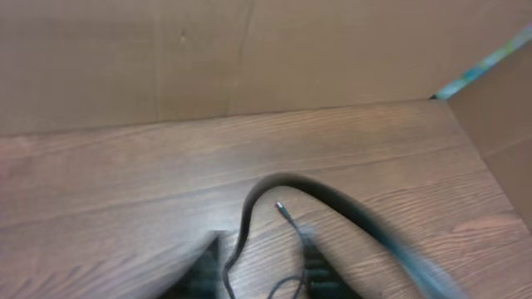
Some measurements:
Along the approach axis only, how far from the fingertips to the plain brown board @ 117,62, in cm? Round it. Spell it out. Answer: thirty-six centimetres
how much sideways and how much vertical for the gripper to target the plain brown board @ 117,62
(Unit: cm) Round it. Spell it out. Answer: left twenty-three centimetres, then up one centimetre
